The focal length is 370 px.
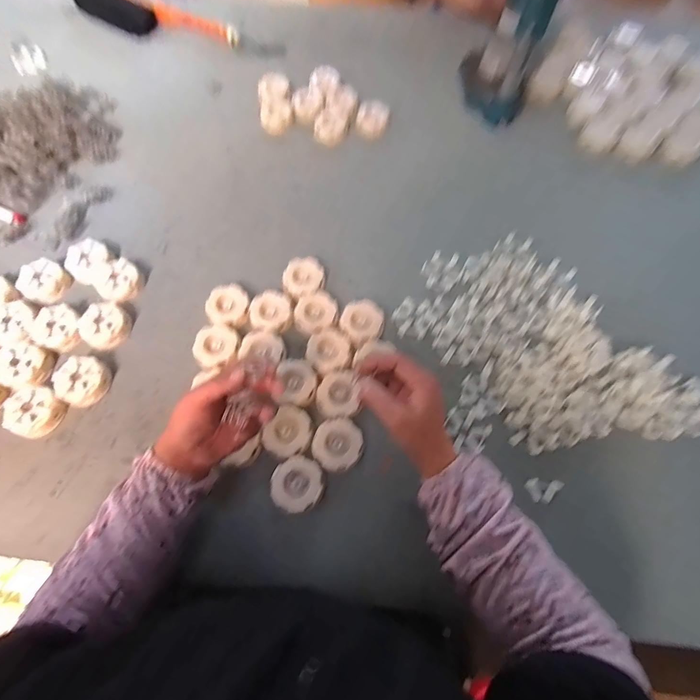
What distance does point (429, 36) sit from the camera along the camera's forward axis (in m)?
0.953

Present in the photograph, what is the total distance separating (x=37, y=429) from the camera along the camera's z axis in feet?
1.522

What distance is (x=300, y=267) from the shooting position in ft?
1.855

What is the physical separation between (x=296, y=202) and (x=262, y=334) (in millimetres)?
270

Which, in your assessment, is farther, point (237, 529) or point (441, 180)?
point (441, 180)

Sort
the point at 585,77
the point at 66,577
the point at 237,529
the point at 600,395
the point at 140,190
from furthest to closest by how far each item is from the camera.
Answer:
the point at 585,77 > the point at 140,190 > the point at 600,395 > the point at 237,529 > the point at 66,577

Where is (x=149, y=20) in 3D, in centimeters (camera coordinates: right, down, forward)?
(-44.4, -72.8, 83.6)

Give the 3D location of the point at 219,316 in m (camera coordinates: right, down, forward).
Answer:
(-0.188, -0.048, 0.532)

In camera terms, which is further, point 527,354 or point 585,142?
point 585,142

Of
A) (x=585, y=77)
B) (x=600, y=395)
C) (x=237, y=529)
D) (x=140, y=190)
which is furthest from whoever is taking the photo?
(x=585, y=77)

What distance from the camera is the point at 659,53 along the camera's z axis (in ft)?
2.518

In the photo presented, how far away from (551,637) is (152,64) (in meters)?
1.170

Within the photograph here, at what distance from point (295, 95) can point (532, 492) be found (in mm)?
804

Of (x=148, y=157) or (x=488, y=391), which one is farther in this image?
(x=148, y=157)

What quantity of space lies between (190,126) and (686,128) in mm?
897

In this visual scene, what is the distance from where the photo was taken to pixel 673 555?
50.9 cm

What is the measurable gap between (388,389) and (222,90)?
69.8cm

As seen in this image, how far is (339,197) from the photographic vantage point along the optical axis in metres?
0.657

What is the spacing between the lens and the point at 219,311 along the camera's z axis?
0.538 m

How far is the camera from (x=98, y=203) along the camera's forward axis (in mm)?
636

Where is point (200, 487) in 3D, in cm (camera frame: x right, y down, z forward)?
(-15.8, 14.5, 38.7)

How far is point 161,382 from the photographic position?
1.653ft

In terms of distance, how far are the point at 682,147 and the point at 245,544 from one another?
0.950 m
